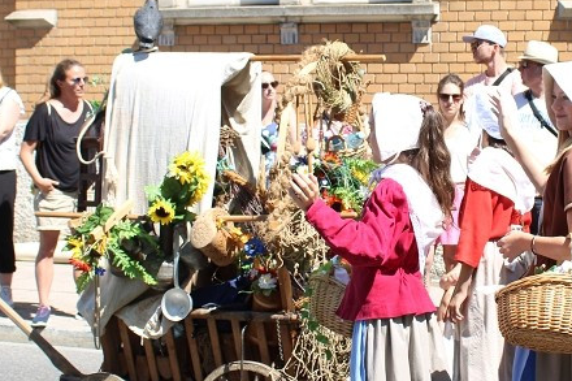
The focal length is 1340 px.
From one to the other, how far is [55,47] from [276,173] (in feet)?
24.4

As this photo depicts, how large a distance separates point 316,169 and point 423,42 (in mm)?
5643

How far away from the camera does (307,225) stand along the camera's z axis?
21.1 feet

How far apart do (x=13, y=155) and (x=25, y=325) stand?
4497mm

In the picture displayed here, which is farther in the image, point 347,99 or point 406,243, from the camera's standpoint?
point 347,99

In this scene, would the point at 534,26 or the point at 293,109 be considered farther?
the point at 534,26

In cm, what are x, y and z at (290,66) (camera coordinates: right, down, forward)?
(4, -115, 1253)

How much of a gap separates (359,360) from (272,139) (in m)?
3.85

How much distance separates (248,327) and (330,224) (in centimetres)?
177

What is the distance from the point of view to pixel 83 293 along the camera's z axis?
726 cm

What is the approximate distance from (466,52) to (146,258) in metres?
5.76

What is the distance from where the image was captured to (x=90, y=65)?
1341 centimetres

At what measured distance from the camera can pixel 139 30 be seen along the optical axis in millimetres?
7594

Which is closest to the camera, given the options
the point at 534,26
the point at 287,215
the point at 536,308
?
the point at 536,308

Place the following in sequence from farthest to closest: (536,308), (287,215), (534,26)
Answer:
1. (534,26)
2. (287,215)
3. (536,308)

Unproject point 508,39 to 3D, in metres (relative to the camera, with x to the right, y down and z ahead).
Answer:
(1.97, -1.34, 11.76)

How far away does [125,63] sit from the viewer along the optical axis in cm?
729

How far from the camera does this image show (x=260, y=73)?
24.5ft

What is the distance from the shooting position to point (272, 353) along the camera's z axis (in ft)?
22.1

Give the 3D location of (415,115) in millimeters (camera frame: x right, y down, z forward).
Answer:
(530, -309, 5481)

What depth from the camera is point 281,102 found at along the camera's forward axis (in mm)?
6688

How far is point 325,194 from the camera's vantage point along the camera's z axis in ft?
21.8
